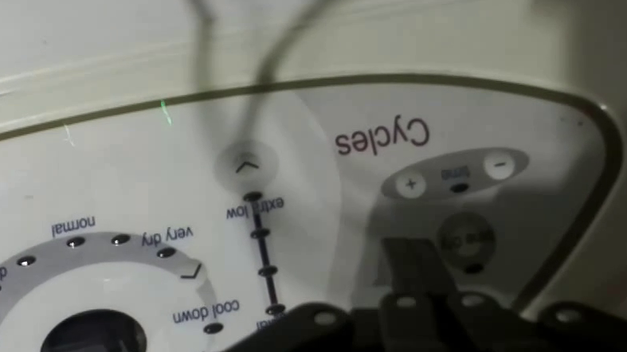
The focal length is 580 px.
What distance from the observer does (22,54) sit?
0.21 metres

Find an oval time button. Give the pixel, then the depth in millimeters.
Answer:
(456, 177), 198 millimeters

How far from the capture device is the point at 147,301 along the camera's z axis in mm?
186

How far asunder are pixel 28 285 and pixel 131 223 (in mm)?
39

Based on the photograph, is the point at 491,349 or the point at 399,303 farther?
the point at 399,303

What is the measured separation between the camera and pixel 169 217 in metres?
0.19

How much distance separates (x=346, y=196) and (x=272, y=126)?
0.04 meters

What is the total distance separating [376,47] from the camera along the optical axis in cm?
20.7

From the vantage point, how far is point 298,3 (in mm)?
209

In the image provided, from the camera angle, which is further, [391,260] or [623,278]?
[623,278]

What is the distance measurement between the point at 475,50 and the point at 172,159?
0.11 m

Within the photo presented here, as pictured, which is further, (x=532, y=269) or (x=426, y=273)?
(x=532, y=269)

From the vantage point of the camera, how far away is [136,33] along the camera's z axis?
0.680 ft

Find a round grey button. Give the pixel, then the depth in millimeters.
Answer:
[468,237], 195 millimeters

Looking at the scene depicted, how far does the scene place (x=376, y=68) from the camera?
0.20 m

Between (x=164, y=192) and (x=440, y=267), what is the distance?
9.6 centimetres

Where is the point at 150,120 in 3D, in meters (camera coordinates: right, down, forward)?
(-0.056, -0.019, 0.201)

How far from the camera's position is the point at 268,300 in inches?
7.34

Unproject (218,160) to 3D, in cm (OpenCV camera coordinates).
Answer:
(-3.2, -0.5, 19.7)
